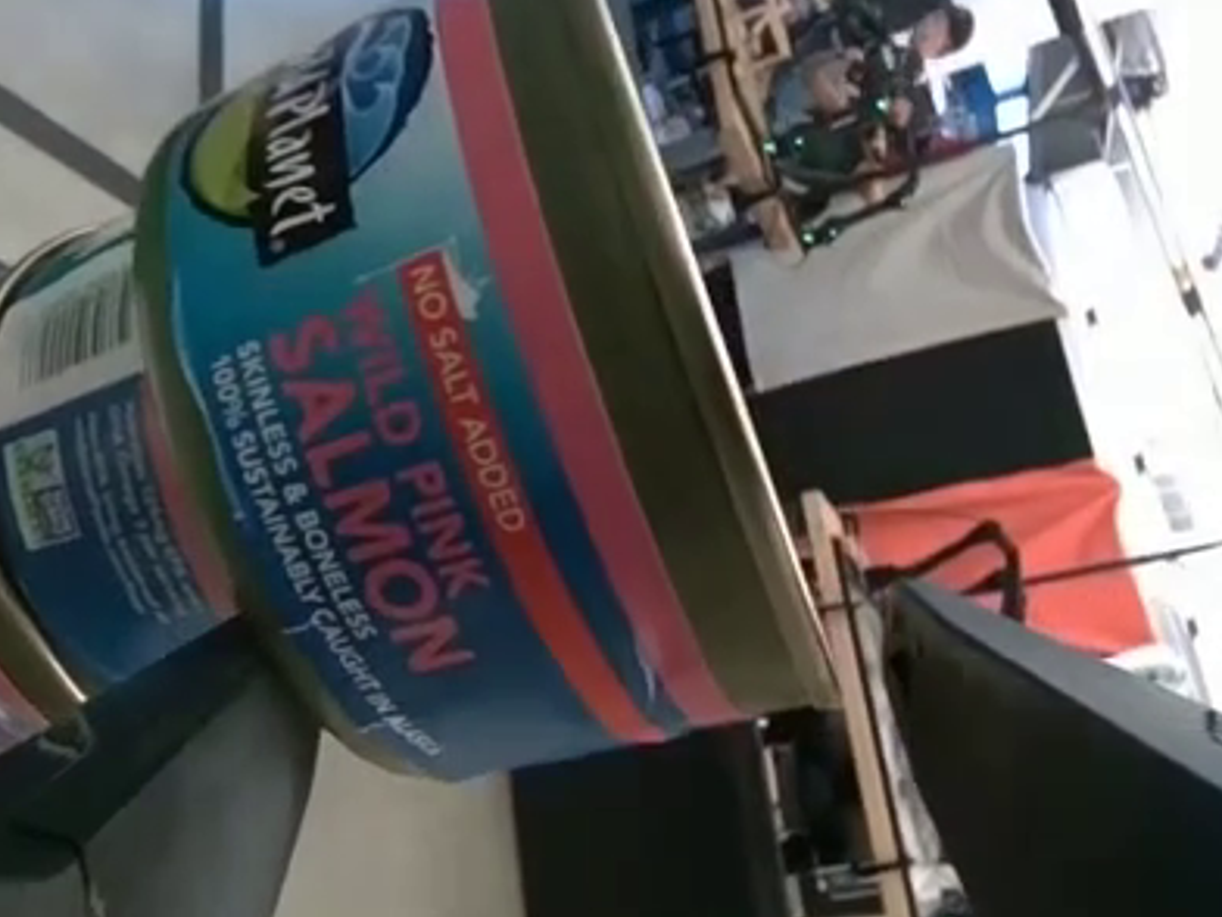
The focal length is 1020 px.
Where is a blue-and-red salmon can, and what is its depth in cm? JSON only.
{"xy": [450, 441], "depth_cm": 9.0}
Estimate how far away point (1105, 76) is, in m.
3.717
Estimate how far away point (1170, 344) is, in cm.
391.8
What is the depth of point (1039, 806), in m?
0.080
